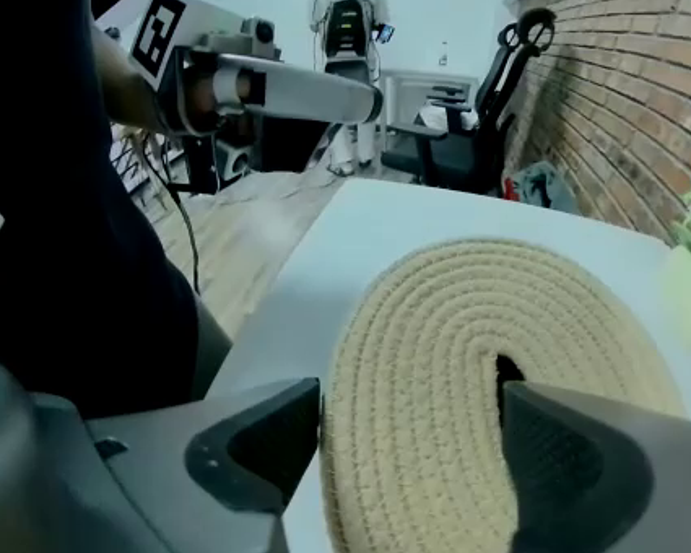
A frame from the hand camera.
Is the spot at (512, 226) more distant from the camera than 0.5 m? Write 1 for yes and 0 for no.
0

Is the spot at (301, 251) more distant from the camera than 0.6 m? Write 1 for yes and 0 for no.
0

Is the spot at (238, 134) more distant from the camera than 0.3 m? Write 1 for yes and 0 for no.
0

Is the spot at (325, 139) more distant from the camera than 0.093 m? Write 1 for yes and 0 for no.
1

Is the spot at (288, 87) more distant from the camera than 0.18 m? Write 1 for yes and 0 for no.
0

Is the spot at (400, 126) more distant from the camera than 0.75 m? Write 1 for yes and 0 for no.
1

